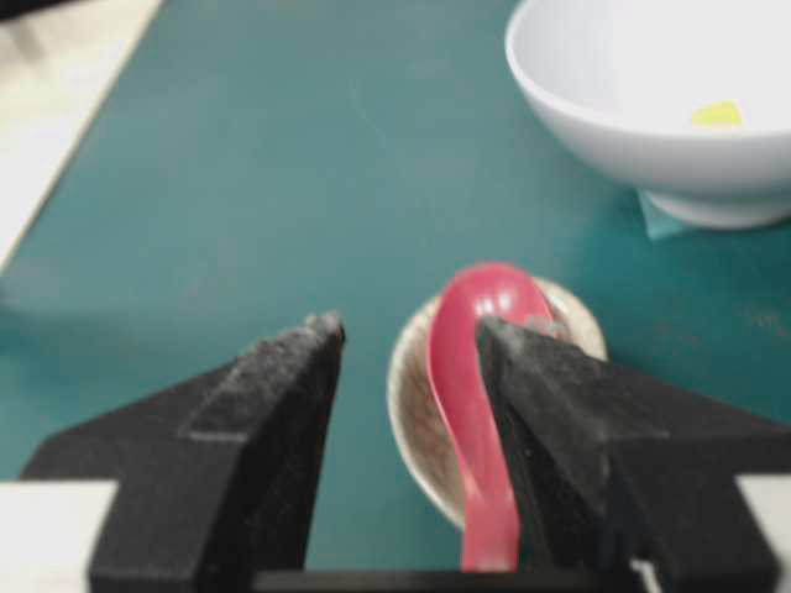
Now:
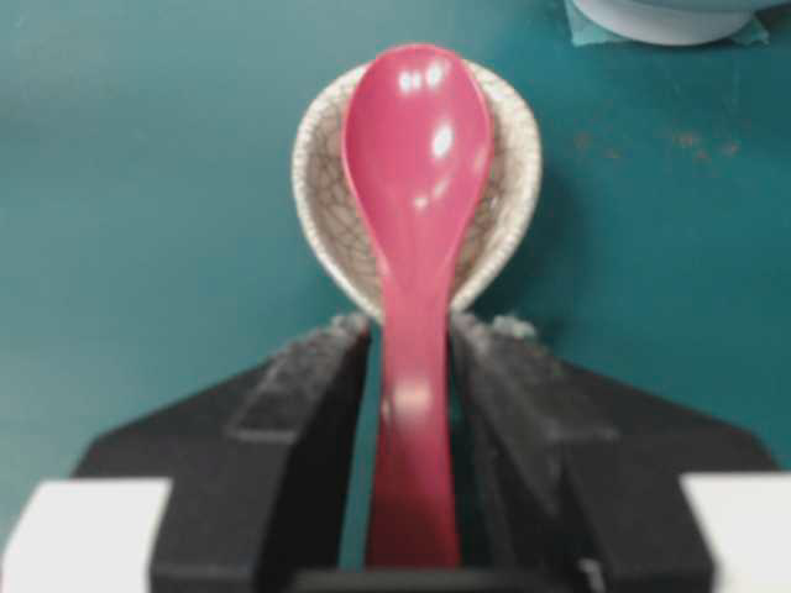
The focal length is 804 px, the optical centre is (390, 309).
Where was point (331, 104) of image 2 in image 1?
[420, 331]
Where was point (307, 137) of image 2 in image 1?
[400, 362]
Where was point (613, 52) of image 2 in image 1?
[691, 243]
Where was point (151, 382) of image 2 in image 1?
out of view
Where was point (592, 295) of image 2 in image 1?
hidden
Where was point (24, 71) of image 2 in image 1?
[183, 322]
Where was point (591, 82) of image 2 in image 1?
[669, 273]
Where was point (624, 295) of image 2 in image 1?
hidden
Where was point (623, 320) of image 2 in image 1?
hidden
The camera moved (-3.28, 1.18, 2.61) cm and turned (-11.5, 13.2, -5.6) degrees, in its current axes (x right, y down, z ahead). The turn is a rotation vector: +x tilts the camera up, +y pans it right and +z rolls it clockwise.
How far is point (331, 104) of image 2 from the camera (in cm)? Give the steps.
Match in image 1: (420, 331)
Lens distortion: small
Corrected for the turn = (420, 331) rotated by (11.5, -13.2, 5.6) degrees = (237, 160)
Shift in x = 237 - 331 = -94 px
Pixels from centre = 237 - 390 = -153 px
Depth = (focal length × move right - pixels from centre × move ahead) / shift = (804 × (-3.28) - (-153) × 2.61) / (-94) = (-2637.12 - (-399.33)) / (-94) = -2237.79 / (-94) = 23.8 cm
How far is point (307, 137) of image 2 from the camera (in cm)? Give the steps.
Match in image 1: (400, 362)
Lens distortion: small
Corrected for the turn = (400, 362) rotated by (11.5, -13.2, 5.6) degrees = (214, 190)
Shift in x = 214 - 307 = -93 px
Pixels from centre = 214 - 390 = -176 px
Depth = (focal length × move right - pixels from centre × move ahead) / shift = (804 × (-3.28) - (-176) × 2.61) / (-93) = (-2637.12 - (-459.36)) / (-93) = -2177.76 / (-93) = 23.4 cm
